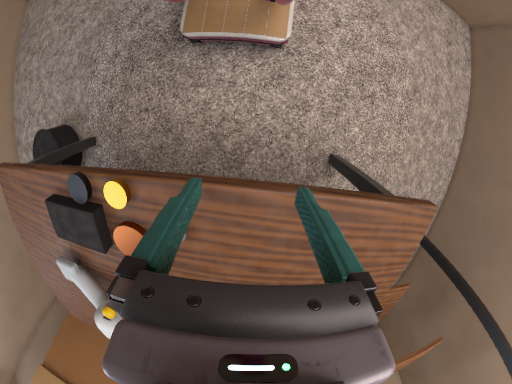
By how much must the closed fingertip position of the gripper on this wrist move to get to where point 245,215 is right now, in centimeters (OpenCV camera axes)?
(-1.6, 5.0, 24.4)

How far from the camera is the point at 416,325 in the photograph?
4.001 feet

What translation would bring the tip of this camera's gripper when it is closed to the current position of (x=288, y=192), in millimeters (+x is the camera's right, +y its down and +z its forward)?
(71, 2, 226)

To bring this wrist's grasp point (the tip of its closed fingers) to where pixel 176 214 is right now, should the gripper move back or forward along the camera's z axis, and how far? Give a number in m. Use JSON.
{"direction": "back", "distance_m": 0.059}

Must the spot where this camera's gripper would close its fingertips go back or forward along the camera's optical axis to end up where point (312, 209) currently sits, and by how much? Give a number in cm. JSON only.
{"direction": "back", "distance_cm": 3.5}

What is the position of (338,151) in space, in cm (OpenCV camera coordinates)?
(48.7, -23.9, 108.9)

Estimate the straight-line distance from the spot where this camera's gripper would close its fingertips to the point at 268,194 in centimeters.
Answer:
22.7

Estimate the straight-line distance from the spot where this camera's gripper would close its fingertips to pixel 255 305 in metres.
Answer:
0.121

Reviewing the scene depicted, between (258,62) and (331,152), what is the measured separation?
25.52 inches

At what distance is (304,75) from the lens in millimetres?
905

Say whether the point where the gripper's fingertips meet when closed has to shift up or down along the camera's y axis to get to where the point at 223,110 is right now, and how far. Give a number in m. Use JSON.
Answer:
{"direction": "up", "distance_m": 0.428}

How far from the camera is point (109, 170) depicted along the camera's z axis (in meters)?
0.381

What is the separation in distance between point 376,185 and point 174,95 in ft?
3.488

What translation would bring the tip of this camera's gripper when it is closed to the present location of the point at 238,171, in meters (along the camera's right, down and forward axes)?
(-0.094, -0.116, 0.959)

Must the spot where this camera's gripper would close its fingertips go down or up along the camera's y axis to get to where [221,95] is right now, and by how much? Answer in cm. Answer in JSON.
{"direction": "up", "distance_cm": 50.2}

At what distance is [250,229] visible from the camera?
428mm

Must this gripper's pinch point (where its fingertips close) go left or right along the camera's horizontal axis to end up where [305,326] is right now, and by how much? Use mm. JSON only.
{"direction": "right", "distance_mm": 20}

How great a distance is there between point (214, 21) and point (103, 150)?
40.50 inches

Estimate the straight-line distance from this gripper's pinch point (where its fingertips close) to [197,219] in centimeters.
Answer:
28.0

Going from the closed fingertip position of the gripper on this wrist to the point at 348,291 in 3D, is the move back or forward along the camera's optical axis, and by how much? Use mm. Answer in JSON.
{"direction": "back", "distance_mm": 110}
